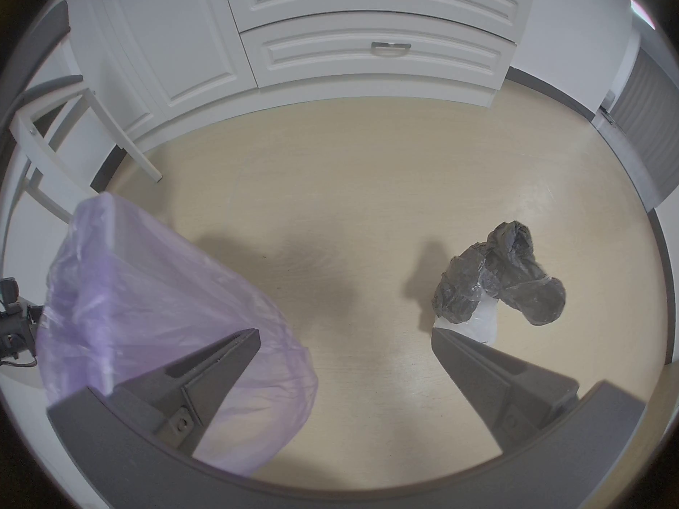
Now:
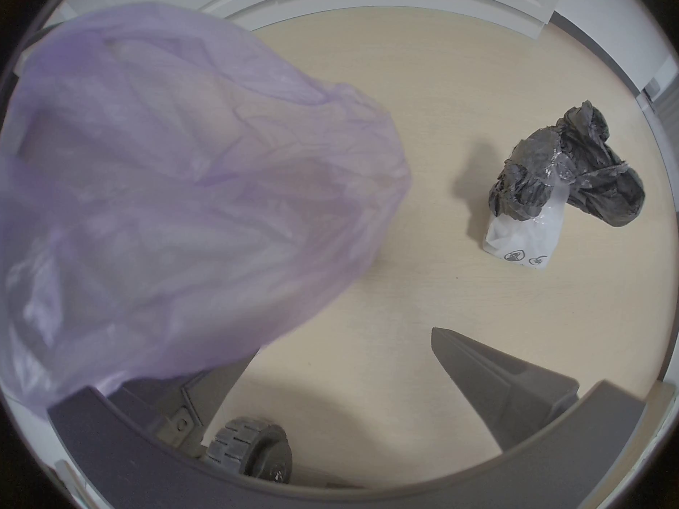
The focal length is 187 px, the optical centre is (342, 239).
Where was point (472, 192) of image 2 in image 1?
[422, 291]
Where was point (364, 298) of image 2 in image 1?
[335, 387]
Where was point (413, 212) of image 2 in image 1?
[372, 314]
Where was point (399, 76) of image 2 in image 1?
[360, 182]
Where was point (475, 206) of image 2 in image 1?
[425, 303]
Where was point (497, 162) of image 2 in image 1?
[444, 259]
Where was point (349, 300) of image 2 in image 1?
[323, 389]
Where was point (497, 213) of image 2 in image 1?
[438, 315]
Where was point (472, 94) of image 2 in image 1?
[424, 192]
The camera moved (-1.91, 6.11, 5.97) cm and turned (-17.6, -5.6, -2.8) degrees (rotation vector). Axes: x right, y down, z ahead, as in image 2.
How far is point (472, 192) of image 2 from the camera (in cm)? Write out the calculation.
In image 1: (422, 291)
Lens distortion: too large to triangulate
Estimated depth ~ 20.6 cm
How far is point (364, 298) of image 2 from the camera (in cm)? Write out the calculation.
In image 1: (335, 387)
Lens distortion: too large to triangulate
Estimated depth ~ 21.2 cm
